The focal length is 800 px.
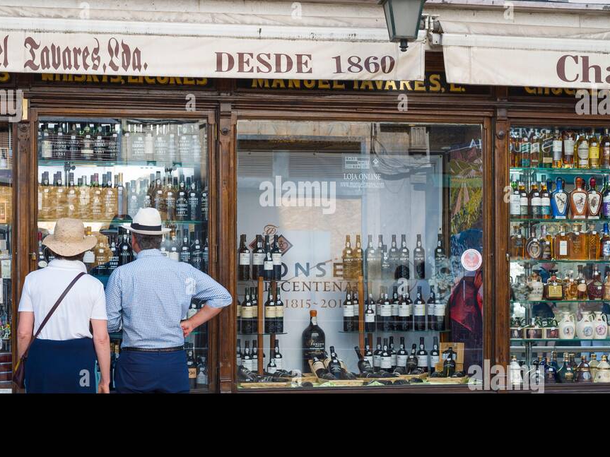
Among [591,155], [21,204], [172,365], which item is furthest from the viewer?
[591,155]

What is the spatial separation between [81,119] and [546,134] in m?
3.88

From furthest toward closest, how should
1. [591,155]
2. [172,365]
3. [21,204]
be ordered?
1. [591,155]
2. [21,204]
3. [172,365]

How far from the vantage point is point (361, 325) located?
703 centimetres

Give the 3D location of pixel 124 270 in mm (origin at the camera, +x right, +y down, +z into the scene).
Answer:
(-1114, 257, 4939)

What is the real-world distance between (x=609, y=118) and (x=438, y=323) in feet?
7.41

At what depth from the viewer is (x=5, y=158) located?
615cm

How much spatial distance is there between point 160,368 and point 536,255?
12.0 ft

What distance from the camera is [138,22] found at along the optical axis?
19.0 feet

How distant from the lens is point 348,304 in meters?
7.03

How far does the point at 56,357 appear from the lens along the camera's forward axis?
466cm

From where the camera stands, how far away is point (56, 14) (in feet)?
19.2

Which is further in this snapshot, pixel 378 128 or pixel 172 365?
pixel 378 128

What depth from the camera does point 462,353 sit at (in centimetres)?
686

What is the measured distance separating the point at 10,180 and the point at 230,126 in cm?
173

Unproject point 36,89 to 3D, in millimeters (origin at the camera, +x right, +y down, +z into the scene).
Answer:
(-2039, -1057, 6083)

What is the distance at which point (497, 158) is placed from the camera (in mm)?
6593

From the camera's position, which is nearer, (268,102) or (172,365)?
(172,365)

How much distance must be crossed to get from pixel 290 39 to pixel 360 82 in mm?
799

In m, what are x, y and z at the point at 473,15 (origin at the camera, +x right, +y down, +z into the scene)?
(1.39, -1.76, 6.66)

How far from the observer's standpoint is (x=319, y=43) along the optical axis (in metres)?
5.94

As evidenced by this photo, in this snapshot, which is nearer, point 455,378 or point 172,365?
point 172,365

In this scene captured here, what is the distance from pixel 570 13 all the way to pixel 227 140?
312 centimetres
